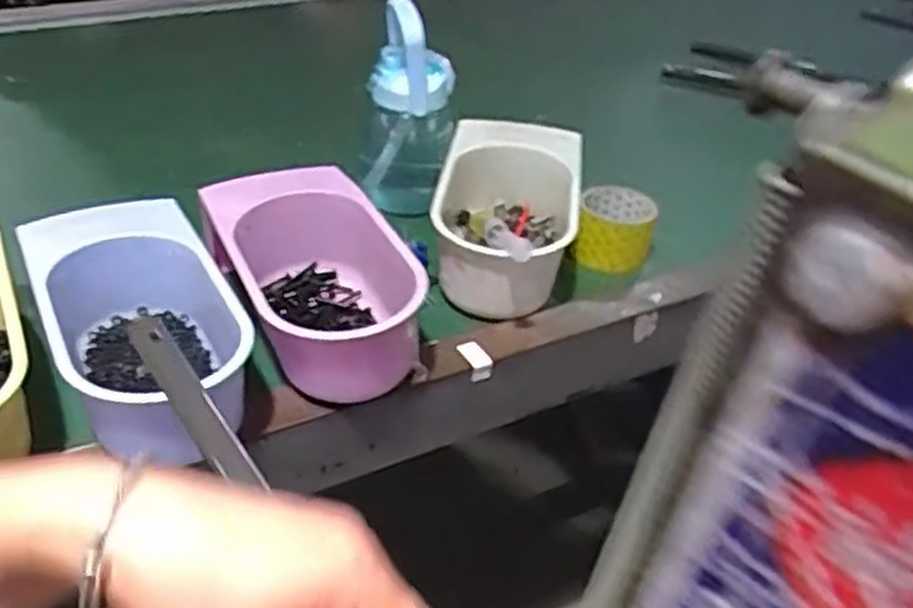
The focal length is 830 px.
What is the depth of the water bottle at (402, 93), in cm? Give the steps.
Edge pixels: (413, 1), (394, 215)
True span ≈ 22.6 cm
Span in the image = √((413 - 394)² + (215 - 1)²) = 215 px
Distance = focal length · true span / span in the image = 830 · 22.6 / 215 = 87.2 cm
